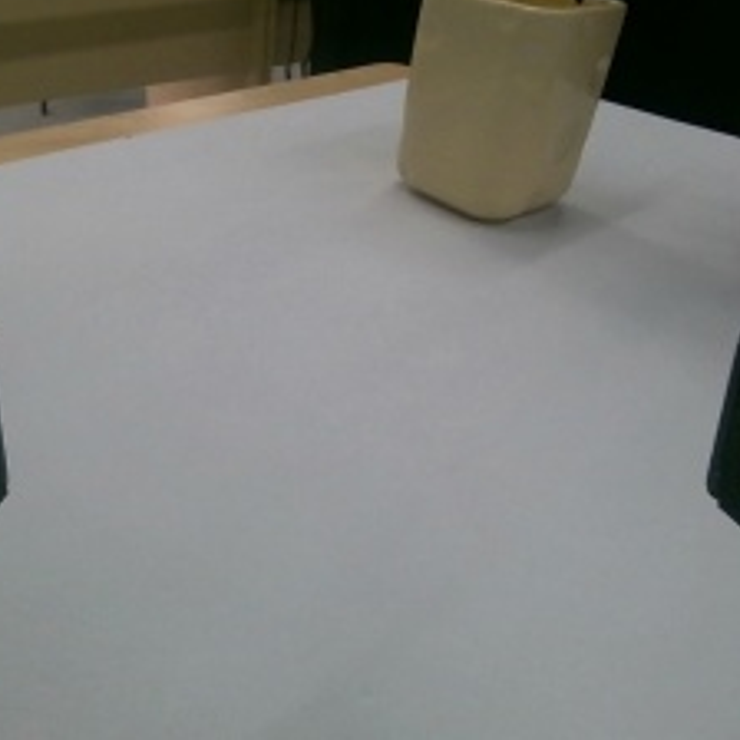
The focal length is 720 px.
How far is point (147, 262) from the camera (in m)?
0.336
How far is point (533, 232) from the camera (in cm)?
39.2
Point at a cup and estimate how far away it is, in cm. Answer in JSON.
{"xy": [510, 51], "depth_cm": 34.1}
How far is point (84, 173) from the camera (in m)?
0.415
